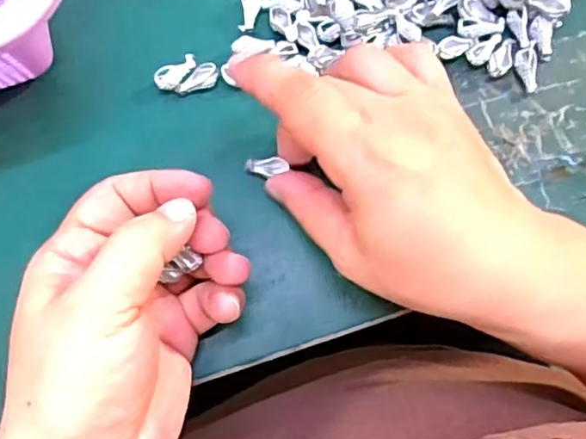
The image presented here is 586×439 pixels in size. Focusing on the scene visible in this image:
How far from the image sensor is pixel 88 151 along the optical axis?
0.914ft

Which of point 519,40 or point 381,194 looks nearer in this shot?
point 381,194

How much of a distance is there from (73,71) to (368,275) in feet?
0.568

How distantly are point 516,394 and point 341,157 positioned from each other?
15.8 centimetres

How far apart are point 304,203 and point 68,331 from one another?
10.7 cm

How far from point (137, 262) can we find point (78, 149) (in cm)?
10.7

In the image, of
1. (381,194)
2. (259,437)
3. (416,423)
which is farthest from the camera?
(259,437)

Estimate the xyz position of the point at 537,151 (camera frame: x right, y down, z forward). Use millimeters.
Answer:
(111, -31, 283)

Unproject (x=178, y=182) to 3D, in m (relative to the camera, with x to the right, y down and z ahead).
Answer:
(-0.044, -0.014, 0.229)

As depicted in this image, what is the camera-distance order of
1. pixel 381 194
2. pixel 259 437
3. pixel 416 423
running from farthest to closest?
pixel 259 437, pixel 416 423, pixel 381 194

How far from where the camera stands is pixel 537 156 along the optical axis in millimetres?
282

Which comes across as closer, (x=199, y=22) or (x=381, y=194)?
(x=381, y=194)

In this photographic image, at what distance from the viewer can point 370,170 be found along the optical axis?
0.671 feet

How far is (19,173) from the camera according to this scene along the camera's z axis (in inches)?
10.92

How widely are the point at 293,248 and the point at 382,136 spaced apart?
82 millimetres

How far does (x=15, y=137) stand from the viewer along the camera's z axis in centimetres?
28.2

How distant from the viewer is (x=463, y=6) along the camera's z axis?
291 mm

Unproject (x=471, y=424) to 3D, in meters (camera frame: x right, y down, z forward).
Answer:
(0.074, 0.086, 0.258)

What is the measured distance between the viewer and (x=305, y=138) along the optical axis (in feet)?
0.704

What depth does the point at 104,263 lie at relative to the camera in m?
0.194

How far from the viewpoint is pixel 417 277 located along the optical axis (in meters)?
0.218

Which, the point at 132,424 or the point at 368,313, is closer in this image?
the point at 132,424

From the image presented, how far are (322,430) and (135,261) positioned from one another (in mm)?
130
